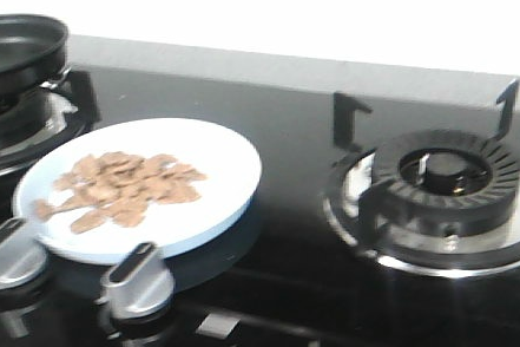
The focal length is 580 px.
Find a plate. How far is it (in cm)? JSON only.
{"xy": [210, 146], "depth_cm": 50.7}
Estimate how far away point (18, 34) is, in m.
0.574
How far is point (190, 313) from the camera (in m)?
0.371
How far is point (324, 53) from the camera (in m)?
0.705
